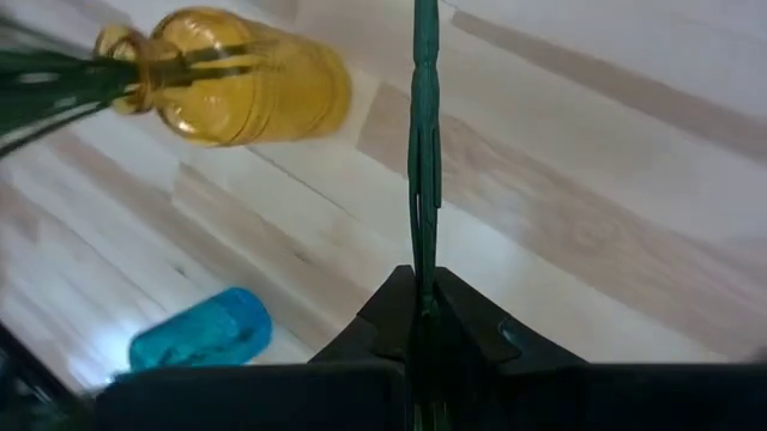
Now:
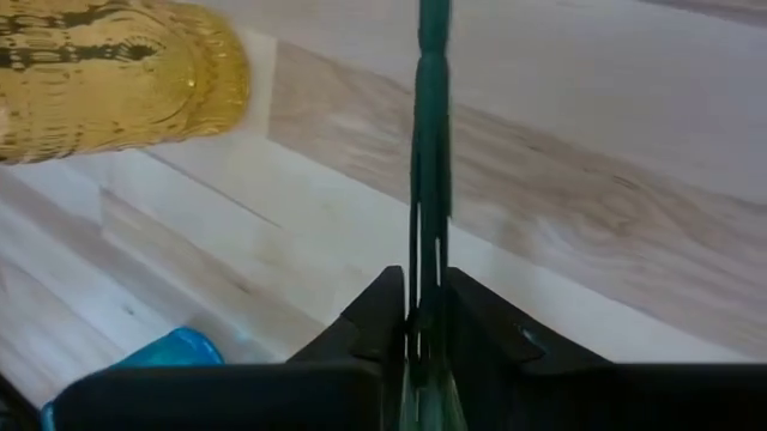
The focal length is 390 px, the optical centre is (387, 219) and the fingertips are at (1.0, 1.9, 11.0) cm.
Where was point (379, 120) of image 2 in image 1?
[449, 149]
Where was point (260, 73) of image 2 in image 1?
[360, 101]
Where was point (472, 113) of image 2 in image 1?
[520, 155]
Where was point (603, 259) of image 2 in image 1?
[590, 259]
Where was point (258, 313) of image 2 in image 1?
[314, 281]
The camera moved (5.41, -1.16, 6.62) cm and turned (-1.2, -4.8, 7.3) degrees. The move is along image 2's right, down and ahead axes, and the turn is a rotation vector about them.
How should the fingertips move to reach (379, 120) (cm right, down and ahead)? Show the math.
In image 1: (449, 149)
Lens distortion: small
Corrected for the turn = (449, 149) rotated by (1.2, 4.8, -7.3) degrees = (473, 130)
Disparity in x = 473 - 379 = 94 px
Pixels from centre = 473 - 387 = 86 px
Depth = (focal length * move right - pixels from centre * move ahead) / disparity = (390 * 5.41 - 86 * 6.62) / 94 = (2109.9 - 569.32) / 94 = 1540.58 / 94 = 16.4 cm
Right of the camera = (x - centre x) * depth / focal length = (379 - 387) * 16.4 / 390 = -0.3 cm
Down from the camera = (y - centre y) * depth / focal length = (120 - 219) * 16.4 / 390 = -4.2 cm
Offset = (right, down, depth) - fingertips = (-0.3, -4.2, 16.4) - (1.0, 1.9, 11.0) = (-1.3, -6.1, 5.4) cm
Between the fingers? no
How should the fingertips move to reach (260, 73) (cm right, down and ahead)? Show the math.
In image 1: (360, 101)
Lens distortion: small
Corrected for the turn = (360, 101) rotated by (1.2, 4.8, -7.3) degrees = (377, 95)
Disparity in x = 377 - 260 = 117 px
Pixels from centre = 377 - 387 = -10 px
Depth = (focal length * move right - pixels from centre * move ahead) / disparity = (390 * 5.41 - (-10) * 6.62) / 117 = (2109.9 - (-66.2)) / 117 = 2176.1 / 117 = 18.6 cm
Right of the camera = (x - centre x) * depth / focal length = (260 - 387) * 18.6 / 390 = -6.1 cm
Down from the camera = (y - centre y) * depth / focal length = (73 - 219) * 18.6 / 390 = -7.0 cm
Offset = (right, down, depth) - fingertips = (-6.1, -7.0, 18.6) - (1.0, 1.9, 11.0) = (-7.1, -8.9, 7.6) cm
Between the fingers? no
